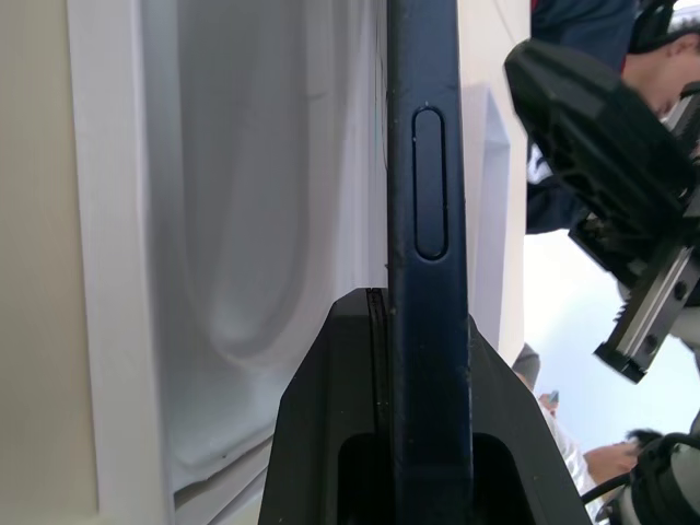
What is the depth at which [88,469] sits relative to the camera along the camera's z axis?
102 mm

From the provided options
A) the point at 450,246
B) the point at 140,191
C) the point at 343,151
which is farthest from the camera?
the point at 343,151

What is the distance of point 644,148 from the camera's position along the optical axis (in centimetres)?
12.2

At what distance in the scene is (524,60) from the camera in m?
0.128

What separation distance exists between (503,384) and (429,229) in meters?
0.029

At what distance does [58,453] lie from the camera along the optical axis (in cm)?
9.9

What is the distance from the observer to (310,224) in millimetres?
168

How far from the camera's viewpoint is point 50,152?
0.092 meters

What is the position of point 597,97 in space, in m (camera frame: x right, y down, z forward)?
(0.069, -0.046, 0.119)

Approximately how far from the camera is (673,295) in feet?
0.421

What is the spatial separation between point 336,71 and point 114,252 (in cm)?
11.0

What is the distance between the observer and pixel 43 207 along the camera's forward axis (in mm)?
92

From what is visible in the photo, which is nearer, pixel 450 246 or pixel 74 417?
pixel 450 246

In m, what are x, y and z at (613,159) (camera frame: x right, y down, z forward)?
(0.075, -0.030, 0.122)

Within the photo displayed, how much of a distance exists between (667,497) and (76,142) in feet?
1.049

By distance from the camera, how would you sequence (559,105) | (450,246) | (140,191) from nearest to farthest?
(450,246), (140,191), (559,105)

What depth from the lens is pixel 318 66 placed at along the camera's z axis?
16.4 cm

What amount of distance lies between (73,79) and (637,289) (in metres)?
0.161

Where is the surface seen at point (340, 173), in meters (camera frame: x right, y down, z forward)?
(-0.004, -0.037, 0.175)

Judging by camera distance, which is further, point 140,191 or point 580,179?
point 580,179

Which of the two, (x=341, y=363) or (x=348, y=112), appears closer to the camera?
(x=341, y=363)

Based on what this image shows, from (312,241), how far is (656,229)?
116mm

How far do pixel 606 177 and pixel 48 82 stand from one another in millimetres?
144
